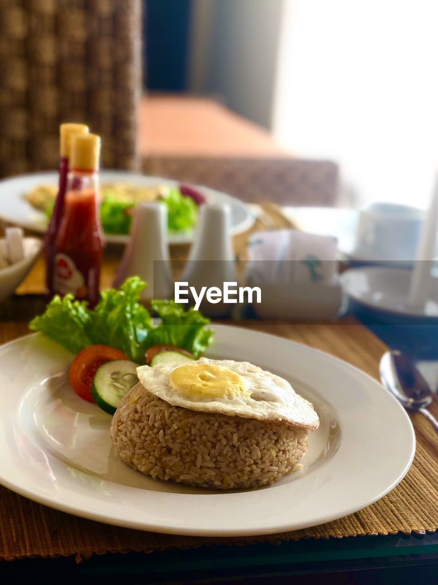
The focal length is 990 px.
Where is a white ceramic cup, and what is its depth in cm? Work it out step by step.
Location: (388, 232)
Edge pixels: (354, 246), (423, 219)
Apparent span = √((423 − 354)² + (246 − 219)²) = 74 px
Physical span ≈ 7.4 cm
Distance from the camera = focal length × physical span ÷ apparent span = 990 × 7.4 ÷ 74 = 99.0 cm
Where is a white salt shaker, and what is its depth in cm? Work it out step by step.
Location: (211, 256)
Edge pixels: (210, 315), (214, 203)
Apparent span = √((214 − 210)² + (315 − 203)²) = 112 px
Physical span ≈ 9.7 cm
Distance from the camera = focal length × physical span ÷ apparent span = 990 × 9.7 ÷ 112 = 85.7 cm
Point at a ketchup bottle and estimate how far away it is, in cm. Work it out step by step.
Location: (80, 225)
Edge pixels: (76, 298), (86, 134)
Apparent span = √((86 − 76)² + (298 − 134)²) = 164 px
Physical span ≈ 13.2 cm
Distance from the camera = focal length × physical span ÷ apparent span = 990 × 13.2 ÷ 164 = 79.7 cm
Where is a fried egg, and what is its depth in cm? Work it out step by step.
Location: (227, 390)
Edge pixels: (137, 371), (317, 415)
Apparent span = √((317 − 137)² + (415 − 371)²) = 185 px
Physical span ≈ 11.5 cm
Distance from the camera = focal length × physical span ÷ apparent span = 990 × 11.5 ÷ 185 = 61.5 cm
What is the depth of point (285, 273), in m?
0.857
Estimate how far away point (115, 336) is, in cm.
73.9
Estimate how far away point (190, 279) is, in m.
0.854
